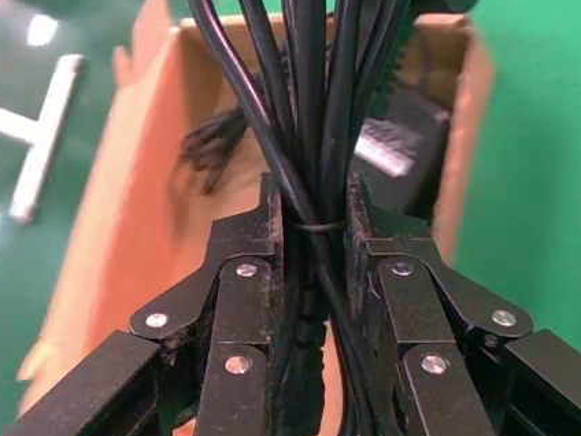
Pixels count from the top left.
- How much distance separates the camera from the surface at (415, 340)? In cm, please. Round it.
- 10cm
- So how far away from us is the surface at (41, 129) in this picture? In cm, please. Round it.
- 155cm
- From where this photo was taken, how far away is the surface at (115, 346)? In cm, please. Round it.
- 10cm
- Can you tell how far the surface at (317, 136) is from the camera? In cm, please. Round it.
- 14cm
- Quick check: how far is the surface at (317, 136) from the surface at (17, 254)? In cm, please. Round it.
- 154cm
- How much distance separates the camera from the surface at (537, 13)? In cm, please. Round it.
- 30cm
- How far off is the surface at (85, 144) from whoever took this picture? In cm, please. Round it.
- 149cm
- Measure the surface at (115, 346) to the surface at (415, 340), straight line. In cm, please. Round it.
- 5cm
